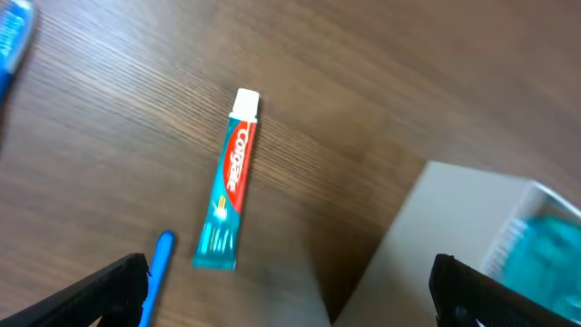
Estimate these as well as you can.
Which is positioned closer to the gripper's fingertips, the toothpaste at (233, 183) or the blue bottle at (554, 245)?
The toothpaste
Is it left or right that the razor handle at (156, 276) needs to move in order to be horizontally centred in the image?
Right
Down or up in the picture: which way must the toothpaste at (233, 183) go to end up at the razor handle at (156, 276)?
Down
